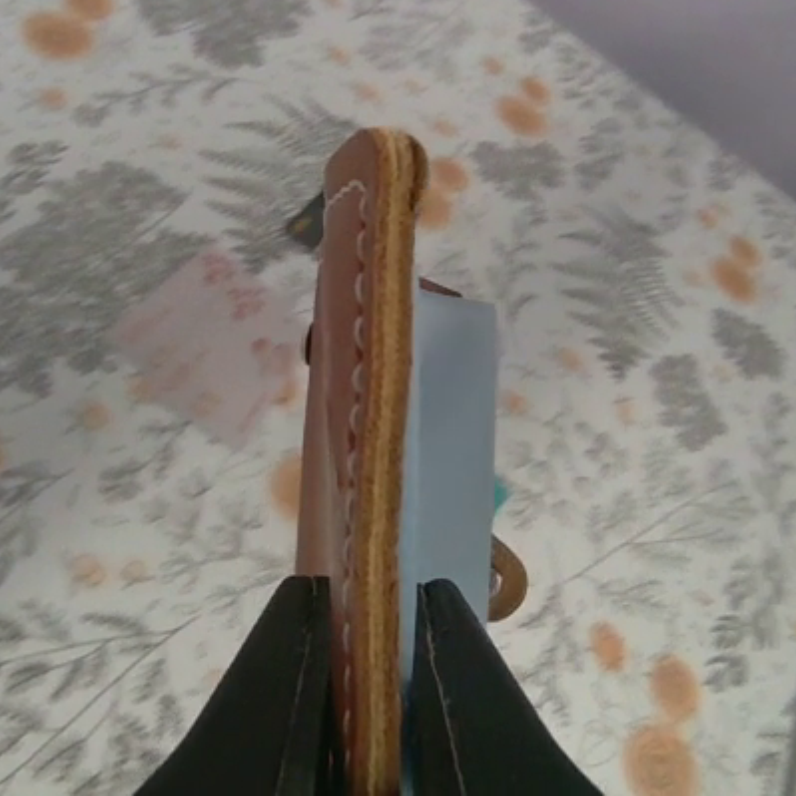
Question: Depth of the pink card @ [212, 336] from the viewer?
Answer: ~428 mm

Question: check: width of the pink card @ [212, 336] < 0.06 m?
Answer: no

